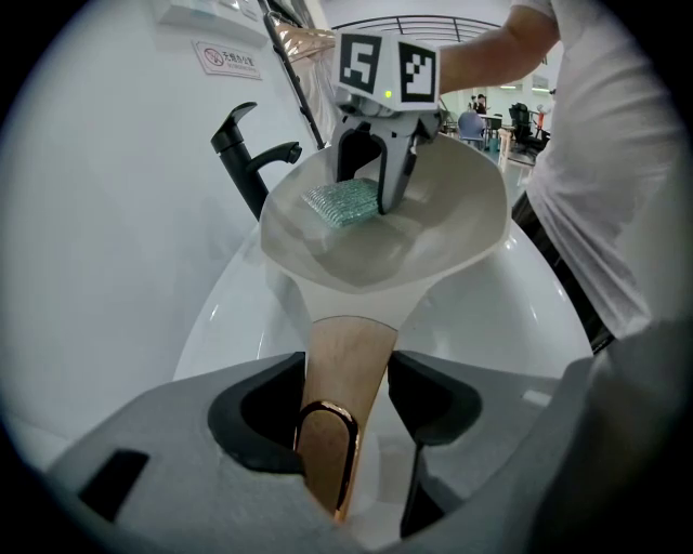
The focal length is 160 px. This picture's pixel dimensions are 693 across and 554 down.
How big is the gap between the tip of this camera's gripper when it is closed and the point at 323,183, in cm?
26.5

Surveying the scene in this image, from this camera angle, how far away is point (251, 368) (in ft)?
0.194

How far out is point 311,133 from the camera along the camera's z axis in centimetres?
57.8

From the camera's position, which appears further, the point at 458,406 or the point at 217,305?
the point at 217,305

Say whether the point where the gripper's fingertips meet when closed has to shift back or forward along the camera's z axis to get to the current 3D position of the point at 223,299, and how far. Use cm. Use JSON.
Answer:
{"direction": "forward", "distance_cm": 9.8}

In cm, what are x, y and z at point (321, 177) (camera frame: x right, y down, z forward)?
(-4.5, -17.0, 26.2)

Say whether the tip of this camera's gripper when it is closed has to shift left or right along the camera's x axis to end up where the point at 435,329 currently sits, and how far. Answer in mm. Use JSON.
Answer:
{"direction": "right", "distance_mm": 104}

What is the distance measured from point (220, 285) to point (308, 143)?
659 mm

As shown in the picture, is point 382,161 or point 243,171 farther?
point 243,171

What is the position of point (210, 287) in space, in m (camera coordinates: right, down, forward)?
(-0.237, 0.023, 0.237)

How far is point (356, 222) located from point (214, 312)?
0.758 feet

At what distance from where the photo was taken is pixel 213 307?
0.199 meters

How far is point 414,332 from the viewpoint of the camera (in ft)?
0.622

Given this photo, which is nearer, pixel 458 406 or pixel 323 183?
pixel 458 406

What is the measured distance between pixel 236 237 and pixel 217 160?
165 mm

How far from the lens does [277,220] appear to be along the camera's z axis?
0.692 feet

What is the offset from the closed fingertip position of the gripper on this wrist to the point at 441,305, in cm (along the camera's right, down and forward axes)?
(12.0, -1.1, 9.0)

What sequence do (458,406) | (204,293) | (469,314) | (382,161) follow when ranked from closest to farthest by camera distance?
(458,406) → (382,161) → (469,314) → (204,293)

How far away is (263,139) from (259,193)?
1.005 feet

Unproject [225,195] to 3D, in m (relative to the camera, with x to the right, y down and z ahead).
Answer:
(-0.241, -0.158, 0.263)

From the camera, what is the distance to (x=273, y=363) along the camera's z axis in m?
0.070

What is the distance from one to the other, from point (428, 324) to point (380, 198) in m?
0.166

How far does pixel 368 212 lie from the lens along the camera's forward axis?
0.606ft

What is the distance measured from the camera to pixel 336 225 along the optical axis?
165 mm

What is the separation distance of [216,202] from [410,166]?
330 mm

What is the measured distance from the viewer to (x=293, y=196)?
9.34 inches

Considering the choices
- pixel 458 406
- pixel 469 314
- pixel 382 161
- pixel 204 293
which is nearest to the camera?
pixel 458 406
